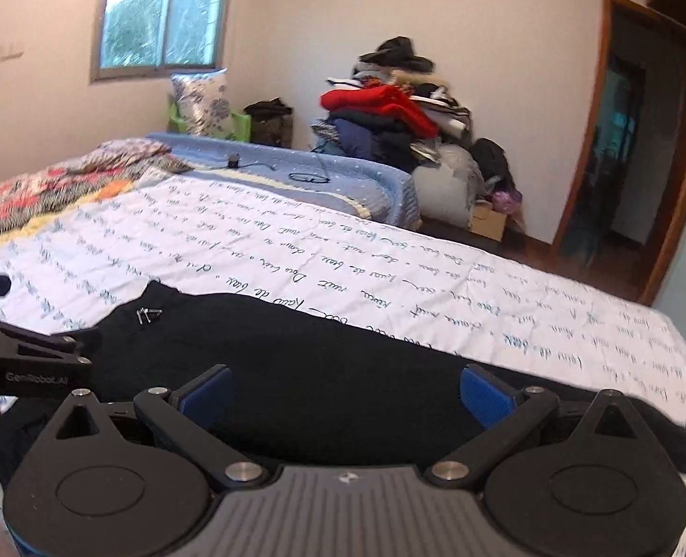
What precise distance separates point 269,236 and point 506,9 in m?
2.523

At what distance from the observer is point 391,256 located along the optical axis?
0.595 metres

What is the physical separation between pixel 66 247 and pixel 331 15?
2.823 meters

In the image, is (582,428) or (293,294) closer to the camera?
(582,428)

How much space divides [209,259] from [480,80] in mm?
2406

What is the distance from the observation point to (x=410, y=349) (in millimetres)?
376

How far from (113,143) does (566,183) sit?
2.754 metres

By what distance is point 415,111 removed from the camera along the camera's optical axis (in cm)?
190.8

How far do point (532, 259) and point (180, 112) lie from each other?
272.6cm

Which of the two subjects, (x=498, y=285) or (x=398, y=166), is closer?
(x=498, y=285)

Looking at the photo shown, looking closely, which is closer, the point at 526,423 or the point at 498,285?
the point at 526,423

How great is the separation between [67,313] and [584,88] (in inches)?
111.82

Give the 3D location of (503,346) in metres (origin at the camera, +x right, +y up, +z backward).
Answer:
(0.201, -0.084, -0.404)

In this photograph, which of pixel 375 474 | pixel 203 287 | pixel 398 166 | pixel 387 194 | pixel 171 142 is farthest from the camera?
pixel 398 166

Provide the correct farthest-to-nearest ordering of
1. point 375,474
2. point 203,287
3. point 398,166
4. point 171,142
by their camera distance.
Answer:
point 398,166, point 171,142, point 203,287, point 375,474

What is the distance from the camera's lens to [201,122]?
2213mm

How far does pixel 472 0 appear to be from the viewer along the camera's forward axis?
5.988ft

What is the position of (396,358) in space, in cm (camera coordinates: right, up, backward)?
(5.6, -8.4, -36.1)

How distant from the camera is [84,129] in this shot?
1.695 meters

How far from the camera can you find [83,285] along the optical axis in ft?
1.355

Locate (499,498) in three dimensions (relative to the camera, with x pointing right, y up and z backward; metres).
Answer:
(0.026, -0.036, -0.045)

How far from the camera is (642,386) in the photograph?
1.110 feet

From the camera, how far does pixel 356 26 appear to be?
2.280 metres
